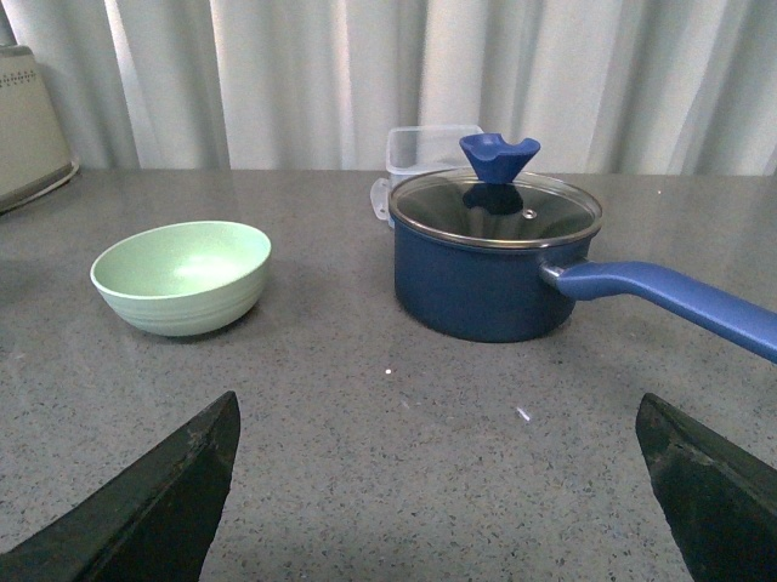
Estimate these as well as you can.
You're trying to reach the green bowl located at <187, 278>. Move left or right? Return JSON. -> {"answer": "left"}
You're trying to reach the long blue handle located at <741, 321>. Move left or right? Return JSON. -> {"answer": "right"}
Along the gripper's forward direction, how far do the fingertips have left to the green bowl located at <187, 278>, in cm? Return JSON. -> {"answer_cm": 31}
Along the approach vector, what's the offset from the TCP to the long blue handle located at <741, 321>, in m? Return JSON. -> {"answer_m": 0.12}
